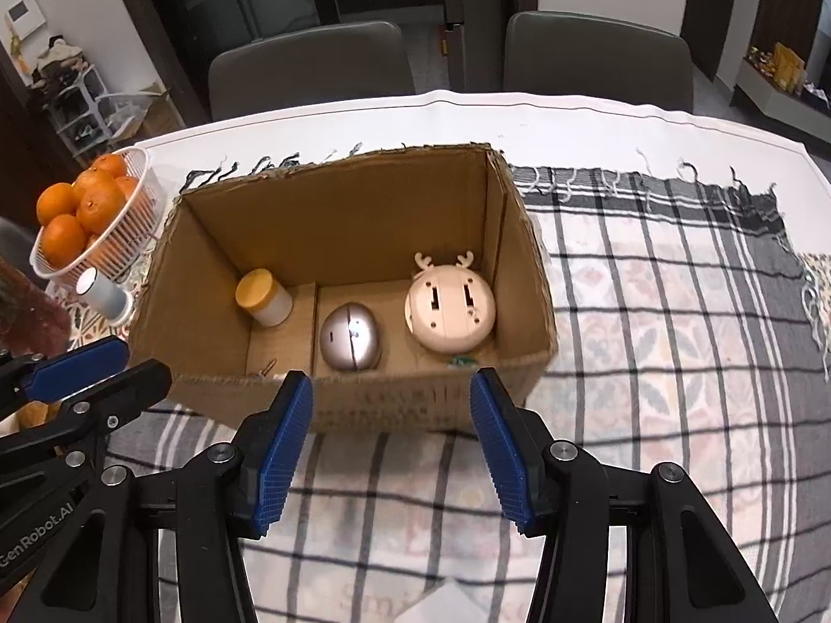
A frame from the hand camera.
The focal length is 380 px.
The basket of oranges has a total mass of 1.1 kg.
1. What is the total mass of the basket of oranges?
The total mass of the basket of oranges is 1.1 kg.
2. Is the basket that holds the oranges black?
No, the basket that holds the oranges is white.
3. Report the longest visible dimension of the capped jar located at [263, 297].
Around 55 mm, longest side.
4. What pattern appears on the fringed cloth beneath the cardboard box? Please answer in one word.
Plaid
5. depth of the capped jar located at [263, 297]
Maybe 312 mm.
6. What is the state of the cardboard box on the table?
Open at the top
